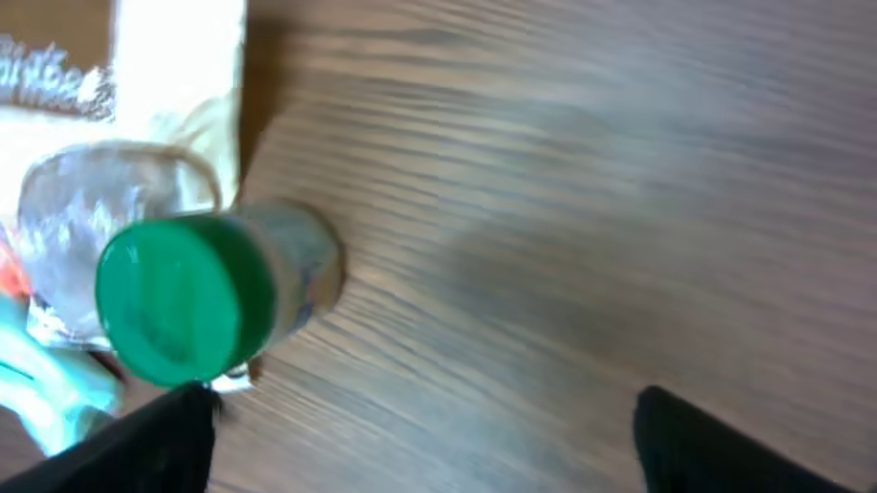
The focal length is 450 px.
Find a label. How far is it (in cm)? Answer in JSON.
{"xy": [56, 39], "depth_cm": 17.6}
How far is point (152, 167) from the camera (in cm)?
20.4
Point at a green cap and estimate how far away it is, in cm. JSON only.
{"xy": [184, 286], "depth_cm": 15.9}
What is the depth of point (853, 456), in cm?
18.3
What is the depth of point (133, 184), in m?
0.206
